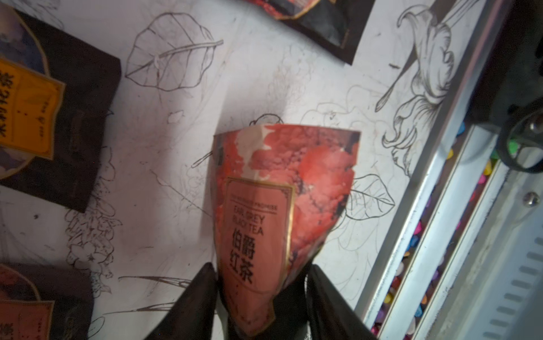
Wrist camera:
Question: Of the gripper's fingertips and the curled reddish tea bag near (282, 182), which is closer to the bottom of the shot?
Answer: The gripper's fingertips are nearer the bottom of the shot than the curled reddish tea bag near (282, 182).

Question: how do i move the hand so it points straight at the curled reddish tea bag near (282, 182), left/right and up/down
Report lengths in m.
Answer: Shift 0.007 metres to the right and 0.053 metres up.

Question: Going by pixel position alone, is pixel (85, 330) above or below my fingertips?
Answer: Pixel (85, 330) appears below the fingertips in the photo.

